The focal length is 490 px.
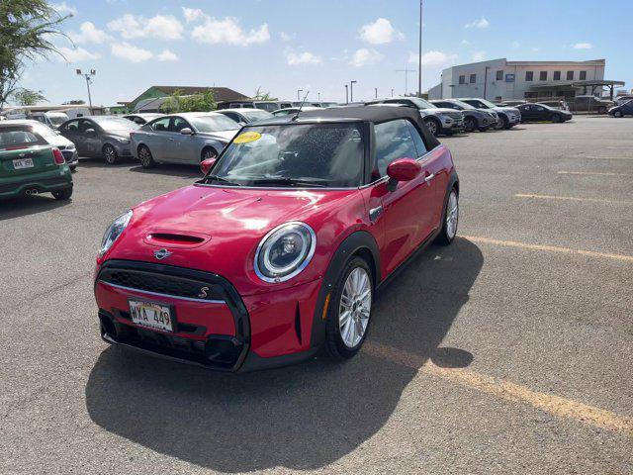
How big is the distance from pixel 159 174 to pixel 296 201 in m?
9.34

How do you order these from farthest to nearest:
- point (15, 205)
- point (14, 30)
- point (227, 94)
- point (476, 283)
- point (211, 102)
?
1. point (227, 94)
2. point (211, 102)
3. point (14, 30)
4. point (15, 205)
5. point (476, 283)

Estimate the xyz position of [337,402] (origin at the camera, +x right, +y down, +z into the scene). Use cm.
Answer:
(12, 92, 275)

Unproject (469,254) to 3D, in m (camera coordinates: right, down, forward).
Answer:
(1.60, 0.18, 5.13)

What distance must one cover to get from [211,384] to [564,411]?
1.99m

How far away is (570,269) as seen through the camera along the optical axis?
15.1 ft

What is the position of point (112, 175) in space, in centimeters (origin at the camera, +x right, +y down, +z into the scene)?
(-501, -152, 1200)

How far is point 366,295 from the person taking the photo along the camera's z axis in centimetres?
330

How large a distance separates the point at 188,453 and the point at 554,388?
2.03 m

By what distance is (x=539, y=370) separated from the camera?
2.97 metres

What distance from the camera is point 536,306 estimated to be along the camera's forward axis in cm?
385

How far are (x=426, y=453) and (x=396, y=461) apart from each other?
16 centimetres

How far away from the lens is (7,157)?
766cm

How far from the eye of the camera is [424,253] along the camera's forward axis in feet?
17.0

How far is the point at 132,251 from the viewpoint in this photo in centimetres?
289

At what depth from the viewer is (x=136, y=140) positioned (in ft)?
42.5

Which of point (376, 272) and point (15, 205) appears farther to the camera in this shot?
point (15, 205)

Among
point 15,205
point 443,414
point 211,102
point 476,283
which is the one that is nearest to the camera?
point 443,414

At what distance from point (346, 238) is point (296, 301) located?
0.56 meters

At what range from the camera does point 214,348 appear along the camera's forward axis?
2678mm

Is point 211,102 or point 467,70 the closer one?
point 211,102

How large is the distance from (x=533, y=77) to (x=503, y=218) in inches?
2803

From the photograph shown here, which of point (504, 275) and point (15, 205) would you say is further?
point (15, 205)
